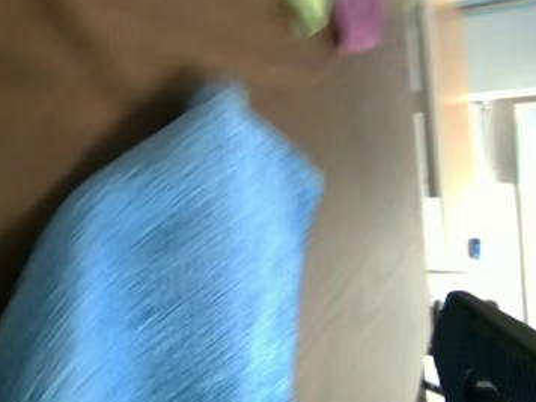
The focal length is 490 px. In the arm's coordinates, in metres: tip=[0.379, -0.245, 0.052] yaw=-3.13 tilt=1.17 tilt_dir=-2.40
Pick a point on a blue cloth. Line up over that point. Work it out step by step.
Blue cloth: pixel (148, 324)
Going straight down, the gripper lands at: (15, 297)
Error right in the picture: about 0.046 m
Error up in the picture: about -0.012 m
Picture right, in the arm's axes = (cos(yaw), sin(yaw)) = (cos(-3.13), sin(-3.13)) = (-1.000, -0.012)
Picture up, in the arm's axes = (-sin(yaw), cos(yaw)) = (0.012, -1.000)
Move = error right * picture right + error up * picture up = 0.046 * (-1.000, -0.012) + (-0.012) * (0.012, -1.000) = (-0.046, 0.011) m
New position = tip + move = (0.379, -0.245) + (-0.046, 0.011) = (0.333, -0.234) m
Length of the move = sqrt((-0.046)^2 + 0.011^2) = 0.047 m
Lined up already (within 0.02 m)? 0.047 >= 0.02, so no
